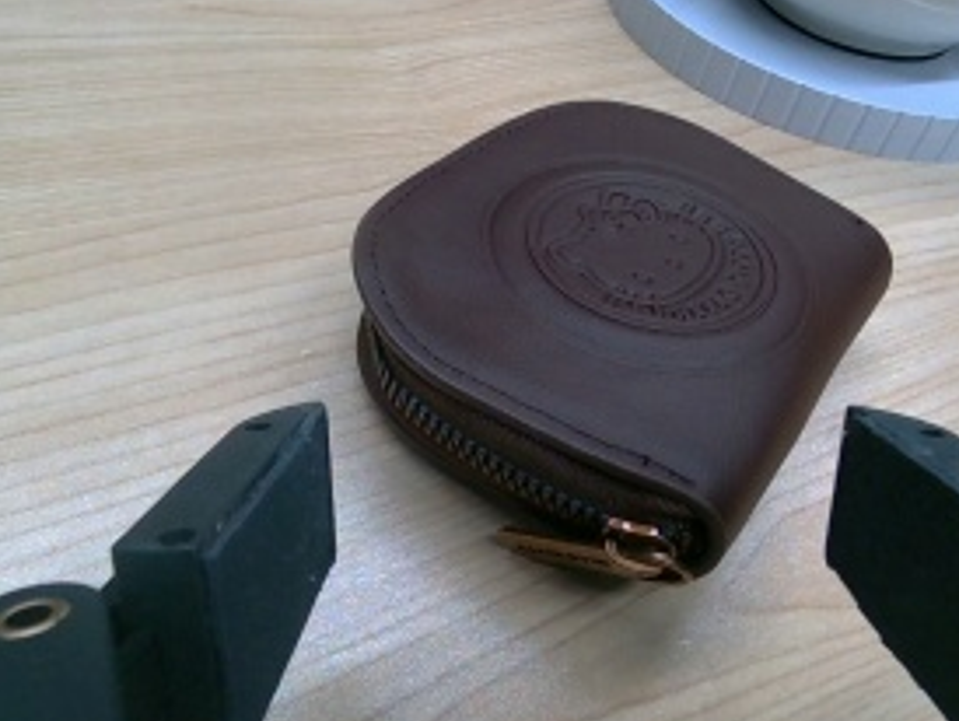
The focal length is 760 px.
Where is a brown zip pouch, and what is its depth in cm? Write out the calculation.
Position in the image: (621, 288)
Endpoints: (378, 201), (788, 443)
Span in pixels = √((788 - 378)² + (443 - 201)²) = 476 px
Real span ≈ 8.5 cm
Distance from the camera = focal length · real span / span in pixels = 760 · 8.5 / 476 = 13.6 cm
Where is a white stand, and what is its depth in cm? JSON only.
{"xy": [957, 106], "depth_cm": 23.6}
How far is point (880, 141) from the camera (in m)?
0.234
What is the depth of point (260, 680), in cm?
7.6
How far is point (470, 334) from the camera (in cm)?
12.5
